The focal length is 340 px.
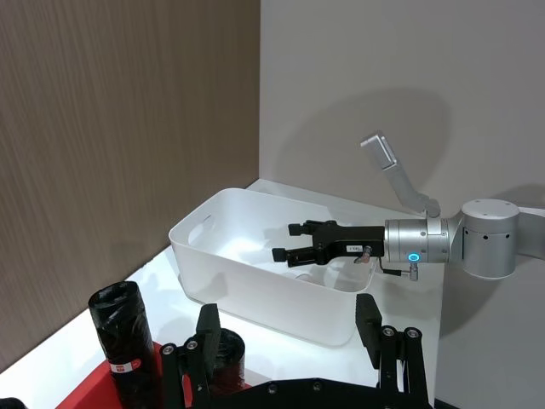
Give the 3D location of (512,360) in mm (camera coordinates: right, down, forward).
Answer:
(594, 402, 828)

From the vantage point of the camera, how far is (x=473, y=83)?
630 millimetres

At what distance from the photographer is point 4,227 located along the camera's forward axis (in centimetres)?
38.8

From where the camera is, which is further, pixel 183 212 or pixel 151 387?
pixel 183 212

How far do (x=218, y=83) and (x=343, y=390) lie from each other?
65.1cm

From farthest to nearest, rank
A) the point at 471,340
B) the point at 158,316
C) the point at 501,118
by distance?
the point at 471,340, the point at 501,118, the point at 158,316

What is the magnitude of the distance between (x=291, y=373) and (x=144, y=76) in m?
0.480

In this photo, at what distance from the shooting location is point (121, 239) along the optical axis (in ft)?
1.812

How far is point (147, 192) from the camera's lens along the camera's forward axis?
22.89 inches

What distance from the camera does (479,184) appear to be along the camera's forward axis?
69.7 cm

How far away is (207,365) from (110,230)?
1.442 feet

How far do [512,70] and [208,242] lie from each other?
2.059 feet

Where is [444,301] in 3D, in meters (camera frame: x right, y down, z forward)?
(0.433, 0.258, 0.844)

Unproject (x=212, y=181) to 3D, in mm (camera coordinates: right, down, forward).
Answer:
(-137, -39, 752)

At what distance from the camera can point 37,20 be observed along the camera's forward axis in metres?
0.369

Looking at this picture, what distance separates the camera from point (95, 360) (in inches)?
17.46

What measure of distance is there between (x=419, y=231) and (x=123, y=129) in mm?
442

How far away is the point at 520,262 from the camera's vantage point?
72.6cm

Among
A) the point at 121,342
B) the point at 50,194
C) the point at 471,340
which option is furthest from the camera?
the point at 471,340

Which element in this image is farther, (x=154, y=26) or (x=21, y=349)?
(x=154, y=26)

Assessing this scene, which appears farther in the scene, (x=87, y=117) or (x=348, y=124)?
(x=348, y=124)

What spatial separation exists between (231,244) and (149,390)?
1.087 ft

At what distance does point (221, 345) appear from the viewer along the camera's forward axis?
0.279 metres
